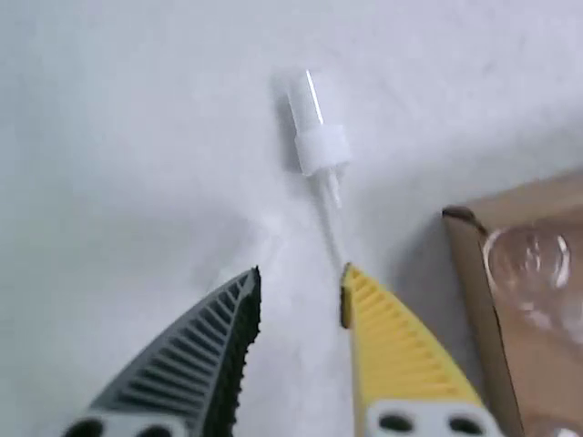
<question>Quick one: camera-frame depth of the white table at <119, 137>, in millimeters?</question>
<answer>204</answer>
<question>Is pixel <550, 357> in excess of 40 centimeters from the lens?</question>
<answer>No</answer>
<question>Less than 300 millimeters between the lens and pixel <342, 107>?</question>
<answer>Yes</answer>
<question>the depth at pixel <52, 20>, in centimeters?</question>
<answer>21</answer>
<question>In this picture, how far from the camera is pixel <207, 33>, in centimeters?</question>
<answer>20</answer>
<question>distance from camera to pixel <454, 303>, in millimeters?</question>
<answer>194</answer>
